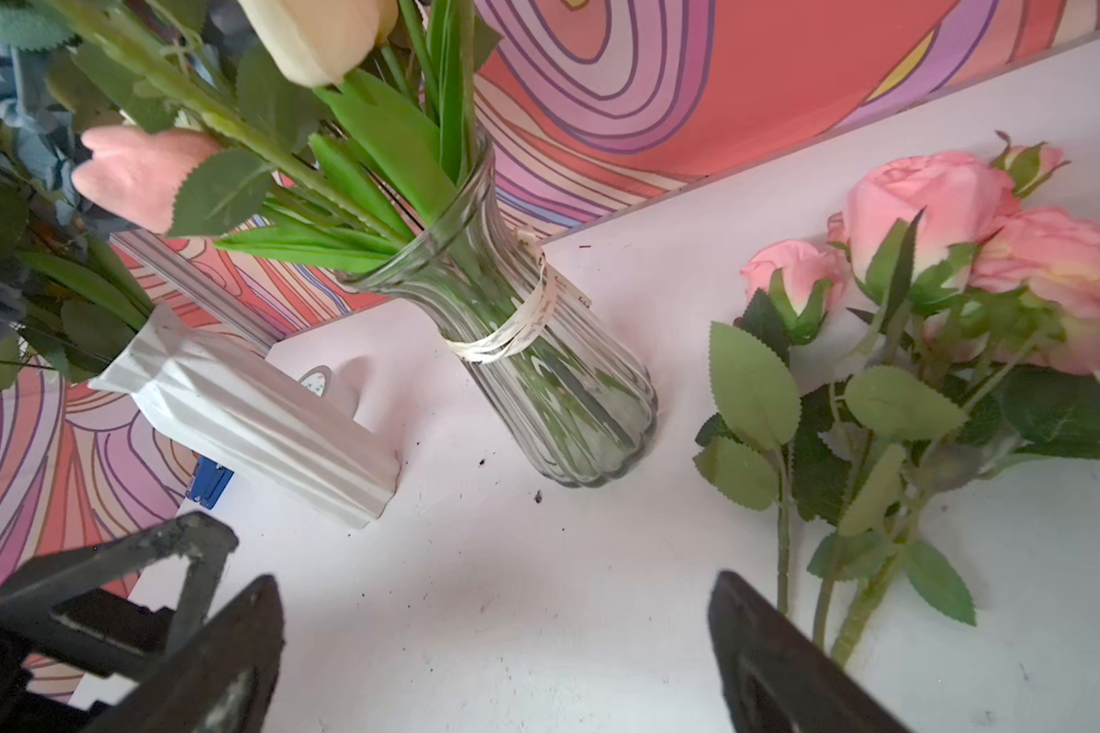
**Question:** Is the cream ribbon @ (x=511, y=339) or is the white vase @ (x=209, y=394) the farther one from the camera?
[1] the cream ribbon [2] the white vase
**Answer:** [2] the white vase

**Question:** How long is the white vase @ (x=209, y=394) from one end to the other?
[1] 9.3 inches [2] 4.7 inches
**Answer:** [1] 9.3 inches

